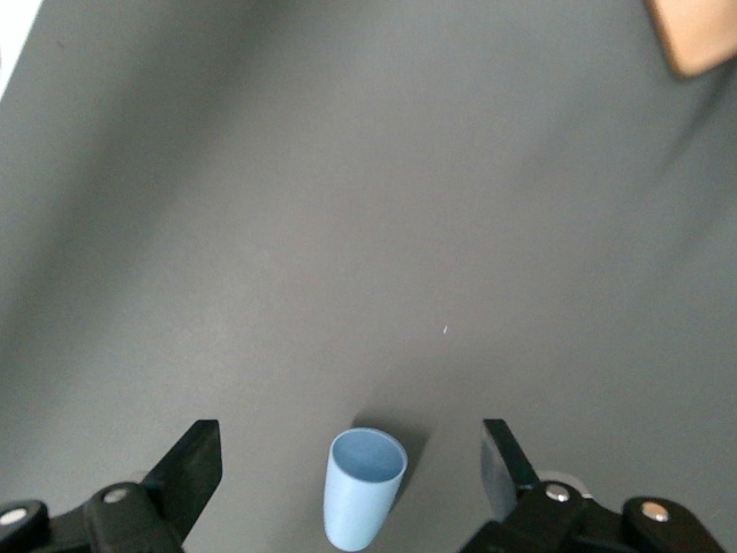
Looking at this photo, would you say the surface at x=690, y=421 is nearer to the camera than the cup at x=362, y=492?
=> no
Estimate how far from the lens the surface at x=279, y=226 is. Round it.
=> 44 centimetres
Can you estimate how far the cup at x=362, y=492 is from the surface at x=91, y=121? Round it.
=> 44 centimetres
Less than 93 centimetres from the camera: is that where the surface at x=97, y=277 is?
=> yes
